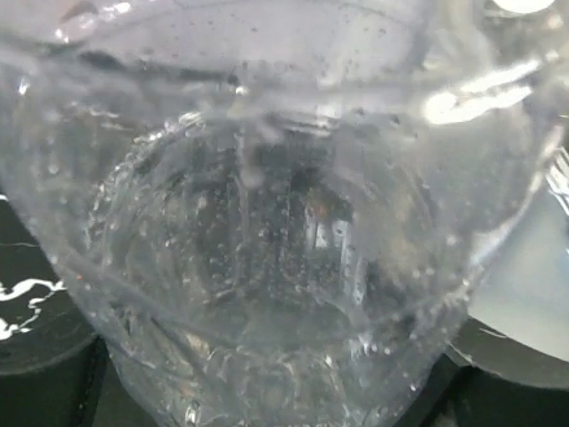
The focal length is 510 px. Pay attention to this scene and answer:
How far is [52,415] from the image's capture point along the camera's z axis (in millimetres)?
69

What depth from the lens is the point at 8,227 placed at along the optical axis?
52.4cm

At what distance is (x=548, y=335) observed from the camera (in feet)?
1.970

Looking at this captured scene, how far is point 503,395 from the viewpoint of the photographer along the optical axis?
0.063 meters

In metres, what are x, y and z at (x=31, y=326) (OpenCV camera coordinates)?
(-0.231, 0.103, 0.461)

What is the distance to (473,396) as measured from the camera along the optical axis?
0.072 m

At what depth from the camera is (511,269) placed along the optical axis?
661mm

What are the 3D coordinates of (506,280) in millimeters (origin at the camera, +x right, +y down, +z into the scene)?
(284, 86, 646)

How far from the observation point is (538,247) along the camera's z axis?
70.6 centimetres

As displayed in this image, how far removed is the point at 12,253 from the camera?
50.5 cm

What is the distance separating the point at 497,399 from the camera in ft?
0.213
